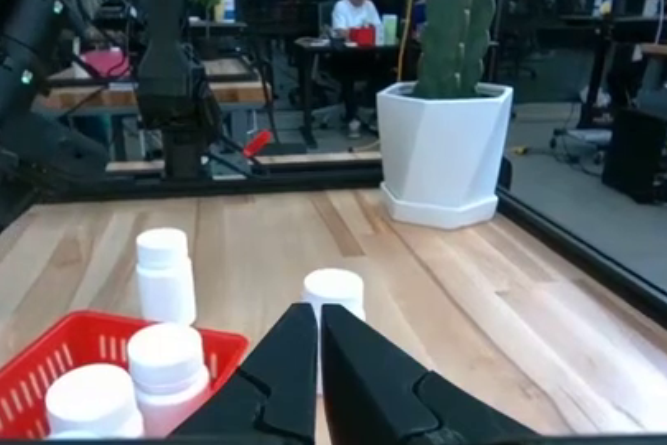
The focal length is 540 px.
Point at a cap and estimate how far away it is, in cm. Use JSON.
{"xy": [165, 348], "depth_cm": 25.6}
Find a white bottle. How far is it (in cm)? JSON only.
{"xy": [165, 262], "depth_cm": 38.1}
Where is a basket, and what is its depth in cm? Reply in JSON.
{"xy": [0, 414], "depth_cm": 26.3}
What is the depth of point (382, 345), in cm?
8.4
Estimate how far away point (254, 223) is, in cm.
60.4
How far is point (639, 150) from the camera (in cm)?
302.1
